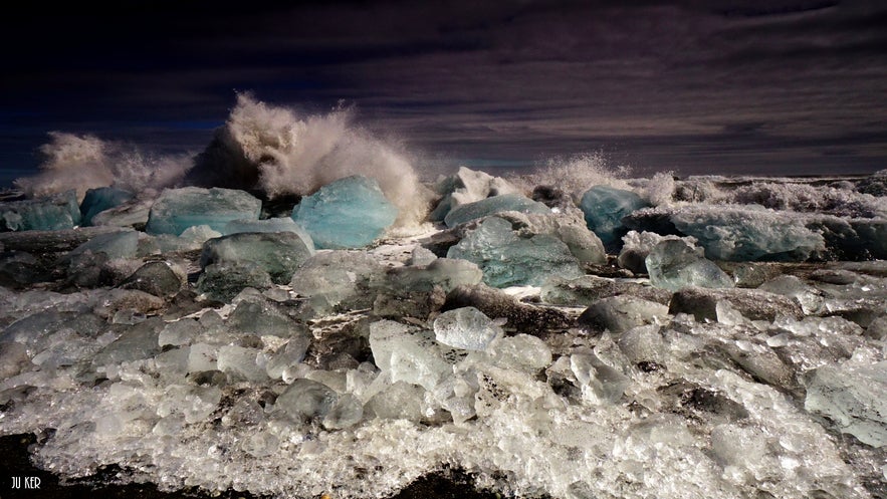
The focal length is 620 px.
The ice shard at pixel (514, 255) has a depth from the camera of 4.66 metres.
